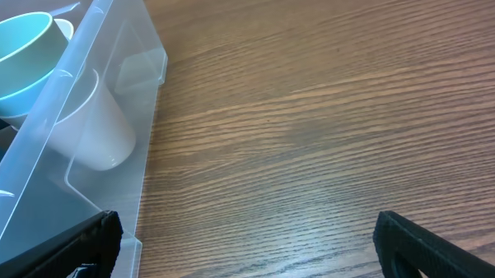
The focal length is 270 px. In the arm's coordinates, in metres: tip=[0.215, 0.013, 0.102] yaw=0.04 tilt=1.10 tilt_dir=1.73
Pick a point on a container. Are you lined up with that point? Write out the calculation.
Container: at (45, 192)
Going straight down, the gripper lands at: (281, 277)
Offset right in the image ≈ -0.108 m
Offset up in the image ≈ 0.026 m
Image right, in the arm's axes = (cos(yaw), sin(yaw)) = (cos(0.04), sin(0.04)) = (0.999, 0.040)
Image up, in the arm's axes = (-sin(yaw), cos(yaw)) = (-0.040, 0.999)
Move = offset right × image right + offset up × image up = -0.108 × (0.999, 0.040) + 0.026 × (-0.040, 0.999) = (-0.109, 0.022) m
New position = tip + move = (0.215, 0.013) + (-0.109, 0.022) = (0.106, 0.035) m
Distance to move = √((-0.109)² + 0.022²) = 0.111 m
Lined up (within 0.02 m)? 0.111 ≥ 0.02, so no
